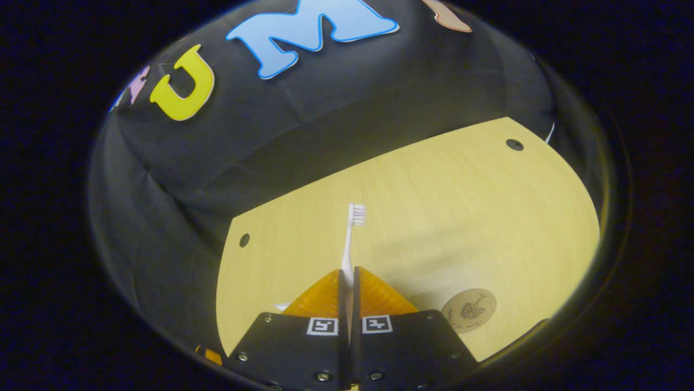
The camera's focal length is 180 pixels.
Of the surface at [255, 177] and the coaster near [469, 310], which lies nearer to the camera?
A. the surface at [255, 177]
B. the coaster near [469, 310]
B
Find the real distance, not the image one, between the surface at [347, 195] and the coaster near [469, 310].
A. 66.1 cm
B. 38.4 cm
B
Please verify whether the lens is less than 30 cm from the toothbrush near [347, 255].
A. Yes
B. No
A
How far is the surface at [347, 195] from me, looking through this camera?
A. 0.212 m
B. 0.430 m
B
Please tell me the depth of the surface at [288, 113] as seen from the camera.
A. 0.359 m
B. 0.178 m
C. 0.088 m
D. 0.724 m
A
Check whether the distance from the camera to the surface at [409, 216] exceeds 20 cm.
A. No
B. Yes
B
